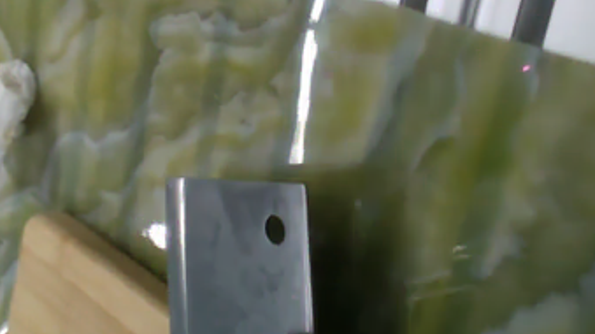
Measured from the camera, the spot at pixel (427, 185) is 253mm away.
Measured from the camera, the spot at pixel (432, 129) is 249mm away.
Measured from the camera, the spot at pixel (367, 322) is 276mm away.
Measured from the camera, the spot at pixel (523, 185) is 232mm away.
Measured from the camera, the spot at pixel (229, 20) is 298mm away.
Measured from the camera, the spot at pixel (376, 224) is 268mm away.
